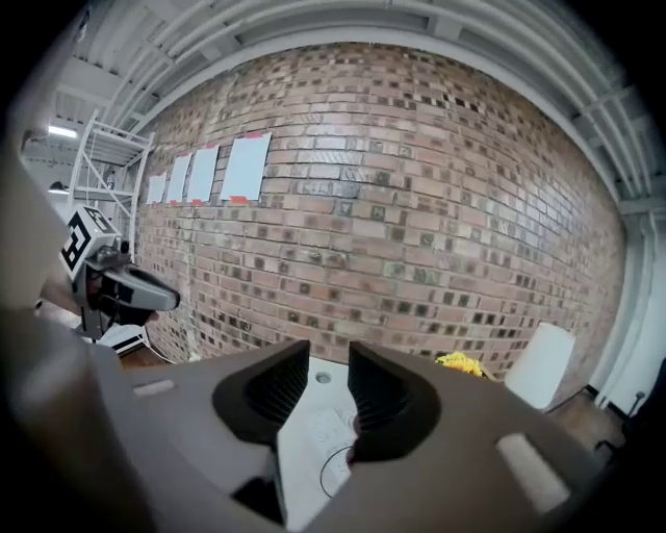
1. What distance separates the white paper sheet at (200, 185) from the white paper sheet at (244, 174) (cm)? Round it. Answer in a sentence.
It comes to 30 centimetres.
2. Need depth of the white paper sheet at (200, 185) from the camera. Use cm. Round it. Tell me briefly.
Estimated at 60 centimetres.
